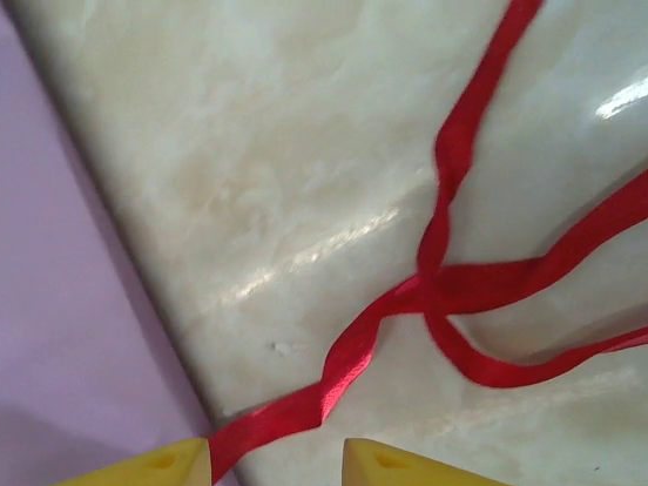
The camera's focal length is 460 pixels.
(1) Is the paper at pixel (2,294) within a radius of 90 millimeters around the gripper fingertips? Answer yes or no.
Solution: No.
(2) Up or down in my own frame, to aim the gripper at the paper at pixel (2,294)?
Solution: Down.
